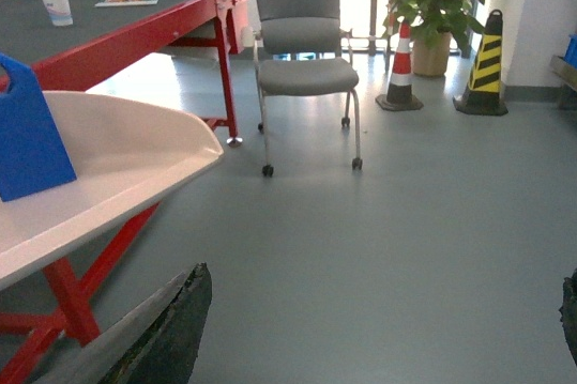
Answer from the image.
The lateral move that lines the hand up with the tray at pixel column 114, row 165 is 0.185 m left.
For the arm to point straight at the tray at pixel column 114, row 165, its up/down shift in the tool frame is 0.076 m down.
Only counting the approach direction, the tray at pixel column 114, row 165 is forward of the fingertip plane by 0.203 m.
